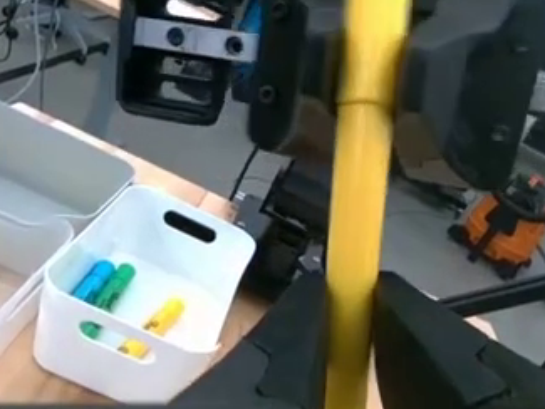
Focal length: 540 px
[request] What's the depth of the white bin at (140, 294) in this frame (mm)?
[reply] Roughly 521 mm.
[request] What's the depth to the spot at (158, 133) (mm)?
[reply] Roughly 2931 mm.
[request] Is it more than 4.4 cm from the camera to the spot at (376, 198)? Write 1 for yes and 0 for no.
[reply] 1
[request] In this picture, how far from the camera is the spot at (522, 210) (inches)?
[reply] Roughly 126.3 in.
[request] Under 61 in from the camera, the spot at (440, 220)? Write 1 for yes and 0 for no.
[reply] 0
